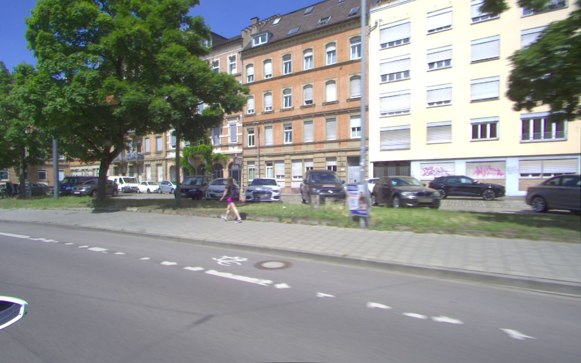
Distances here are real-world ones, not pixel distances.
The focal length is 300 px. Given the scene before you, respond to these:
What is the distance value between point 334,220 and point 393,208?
519 centimetres

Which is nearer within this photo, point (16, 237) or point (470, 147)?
point (16, 237)

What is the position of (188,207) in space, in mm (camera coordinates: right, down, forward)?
(-4853, 938, 14145)

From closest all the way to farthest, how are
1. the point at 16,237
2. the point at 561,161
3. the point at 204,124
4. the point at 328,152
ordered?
the point at 16,237 → the point at 204,124 → the point at 561,161 → the point at 328,152

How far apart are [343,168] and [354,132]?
10.9 ft

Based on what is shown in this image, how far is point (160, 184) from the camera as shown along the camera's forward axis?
40659 mm

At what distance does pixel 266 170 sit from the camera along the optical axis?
31.5 metres

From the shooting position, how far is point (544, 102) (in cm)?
793

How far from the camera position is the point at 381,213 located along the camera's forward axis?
35.1 ft

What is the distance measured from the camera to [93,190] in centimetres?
2561

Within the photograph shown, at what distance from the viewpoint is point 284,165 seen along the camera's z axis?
30409 mm

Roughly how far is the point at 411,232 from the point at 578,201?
266 inches

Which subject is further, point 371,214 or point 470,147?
point 470,147

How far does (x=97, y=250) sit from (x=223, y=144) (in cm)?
2770

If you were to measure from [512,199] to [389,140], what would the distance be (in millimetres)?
9431

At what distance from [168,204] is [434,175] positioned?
19336 millimetres

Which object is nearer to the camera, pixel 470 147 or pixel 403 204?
pixel 403 204

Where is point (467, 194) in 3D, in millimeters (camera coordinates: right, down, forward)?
(11090, 434, 18643)

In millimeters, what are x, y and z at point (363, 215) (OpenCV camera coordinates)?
(2052, 764, 8395)

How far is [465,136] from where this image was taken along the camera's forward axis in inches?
868

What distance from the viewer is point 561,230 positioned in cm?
730

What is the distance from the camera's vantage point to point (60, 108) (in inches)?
482

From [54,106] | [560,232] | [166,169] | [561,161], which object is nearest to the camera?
[560,232]
